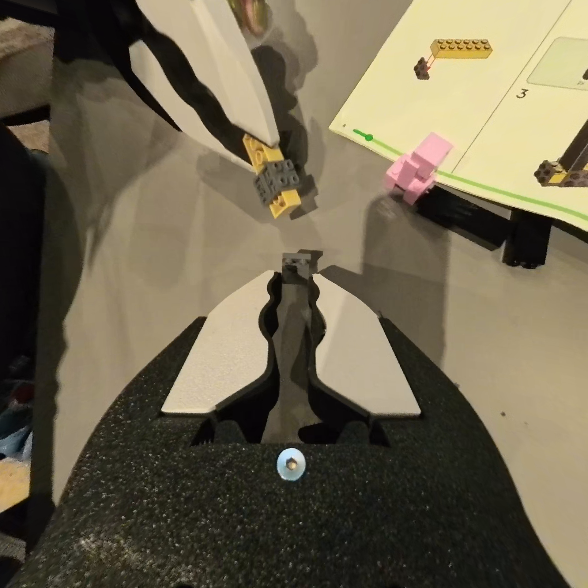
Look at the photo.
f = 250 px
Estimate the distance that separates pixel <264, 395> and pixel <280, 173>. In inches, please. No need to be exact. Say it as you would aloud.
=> four inches
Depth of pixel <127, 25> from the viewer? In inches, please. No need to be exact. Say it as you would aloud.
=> five inches
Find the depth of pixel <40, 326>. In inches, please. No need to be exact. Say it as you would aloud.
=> eight inches
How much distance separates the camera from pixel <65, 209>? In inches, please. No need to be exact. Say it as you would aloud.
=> eight inches
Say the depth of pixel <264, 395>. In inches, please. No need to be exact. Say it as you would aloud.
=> three inches
